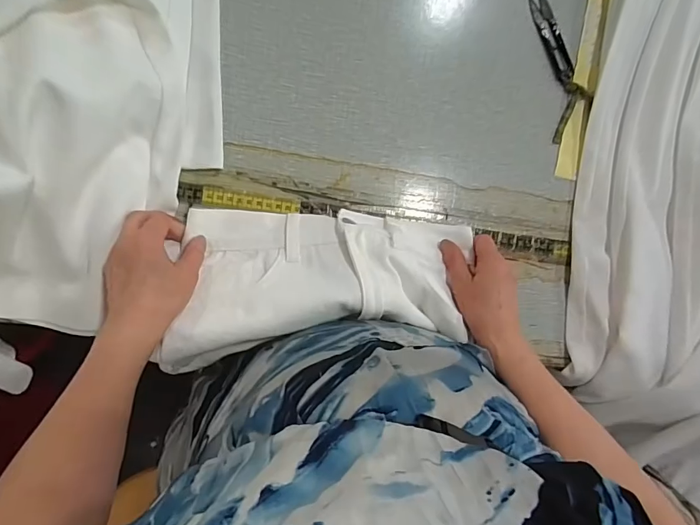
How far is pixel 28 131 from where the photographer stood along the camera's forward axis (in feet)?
1.079

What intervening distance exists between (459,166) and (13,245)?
0.435 metres

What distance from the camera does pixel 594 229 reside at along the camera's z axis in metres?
0.480

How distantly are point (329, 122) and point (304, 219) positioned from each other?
111 millimetres

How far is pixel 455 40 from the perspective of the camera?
472 millimetres

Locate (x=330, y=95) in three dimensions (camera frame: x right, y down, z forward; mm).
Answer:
(-20, -178, 461)

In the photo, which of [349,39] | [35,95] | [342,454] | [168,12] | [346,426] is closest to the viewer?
[342,454]

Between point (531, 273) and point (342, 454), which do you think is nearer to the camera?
point (342, 454)

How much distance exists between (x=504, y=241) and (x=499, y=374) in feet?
0.542

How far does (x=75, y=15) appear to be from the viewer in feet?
1.173

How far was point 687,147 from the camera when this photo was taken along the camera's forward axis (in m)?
0.457

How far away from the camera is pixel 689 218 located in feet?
1.468

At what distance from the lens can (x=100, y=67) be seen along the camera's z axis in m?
0.358

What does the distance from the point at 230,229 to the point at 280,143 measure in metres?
0.106

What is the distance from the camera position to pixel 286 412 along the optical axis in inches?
10.80

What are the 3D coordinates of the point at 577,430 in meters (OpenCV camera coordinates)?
(0.191, 0.142, 0.339)

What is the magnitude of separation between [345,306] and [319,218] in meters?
0.108

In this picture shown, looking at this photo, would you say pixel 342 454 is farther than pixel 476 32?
No

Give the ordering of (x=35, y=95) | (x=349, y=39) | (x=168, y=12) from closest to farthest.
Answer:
(x=35, y=95), (x=168, y=12), (x=349, y=39)

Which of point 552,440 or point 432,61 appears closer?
point 552,440

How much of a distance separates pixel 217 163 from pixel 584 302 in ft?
1.429

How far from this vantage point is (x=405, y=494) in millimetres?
157

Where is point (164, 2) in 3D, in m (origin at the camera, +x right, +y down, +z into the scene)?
(-0.174, -0.244, 0.417)
